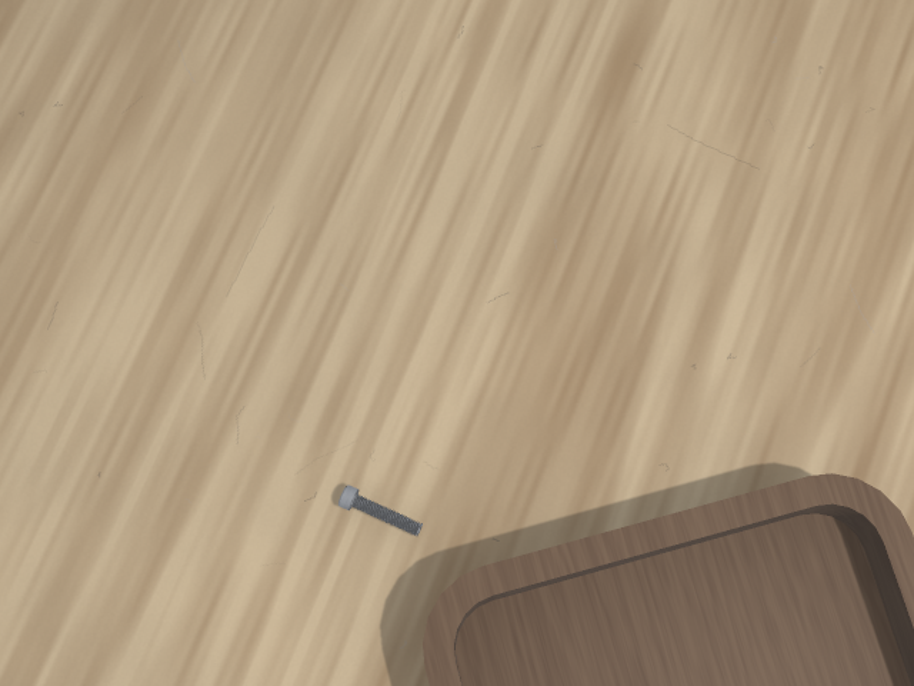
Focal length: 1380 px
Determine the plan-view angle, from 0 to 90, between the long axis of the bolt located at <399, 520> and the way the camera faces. 62°
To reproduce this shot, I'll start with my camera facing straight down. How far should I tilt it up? 15°
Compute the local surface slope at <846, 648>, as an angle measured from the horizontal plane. 0°
